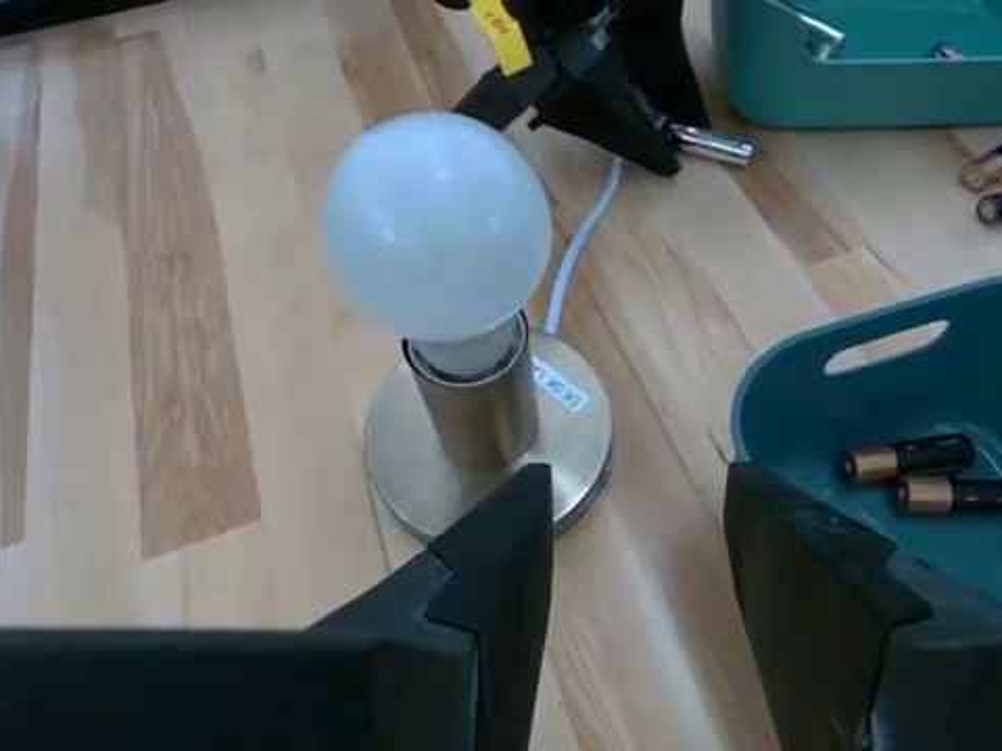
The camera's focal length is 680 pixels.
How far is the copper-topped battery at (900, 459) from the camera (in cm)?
25.5
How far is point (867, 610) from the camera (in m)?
0.062
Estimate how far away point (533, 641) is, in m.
0.086
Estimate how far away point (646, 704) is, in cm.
22.7
